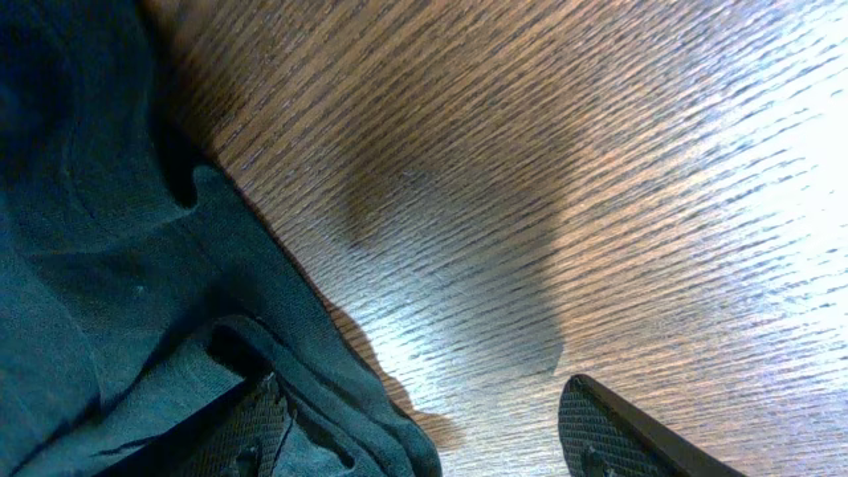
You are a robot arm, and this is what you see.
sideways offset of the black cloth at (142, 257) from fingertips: 75mm left
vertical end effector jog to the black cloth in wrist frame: 19mm up
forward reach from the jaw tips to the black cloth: 29mm
